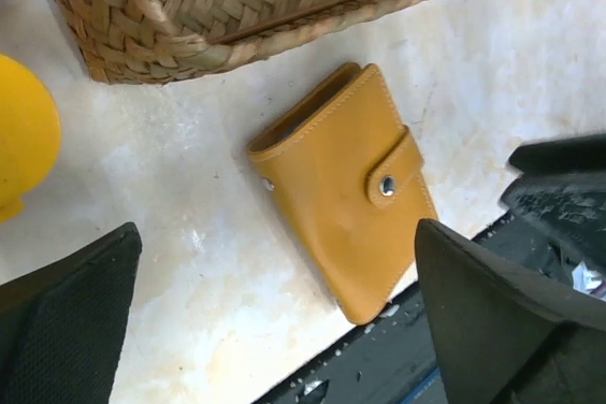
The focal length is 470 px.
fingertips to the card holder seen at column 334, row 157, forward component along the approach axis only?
0.052 metres
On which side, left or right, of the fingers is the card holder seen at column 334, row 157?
Right
